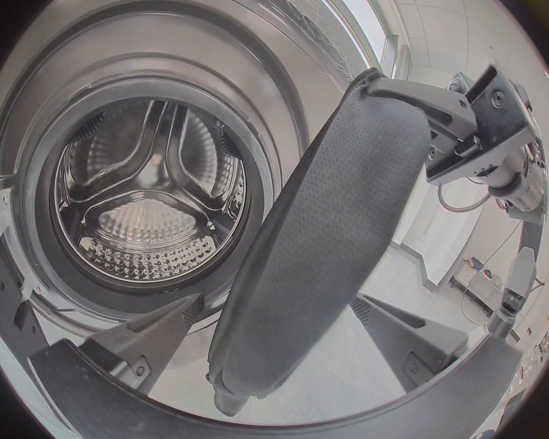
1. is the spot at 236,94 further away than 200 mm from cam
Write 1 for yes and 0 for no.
0
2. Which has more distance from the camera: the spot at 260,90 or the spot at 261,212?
spot at 261,212
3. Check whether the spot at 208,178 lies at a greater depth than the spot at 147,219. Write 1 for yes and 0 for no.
1
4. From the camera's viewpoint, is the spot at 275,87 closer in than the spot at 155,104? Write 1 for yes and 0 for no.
1
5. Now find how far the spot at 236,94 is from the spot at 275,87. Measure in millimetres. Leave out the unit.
47
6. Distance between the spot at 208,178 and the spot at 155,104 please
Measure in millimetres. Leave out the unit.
254
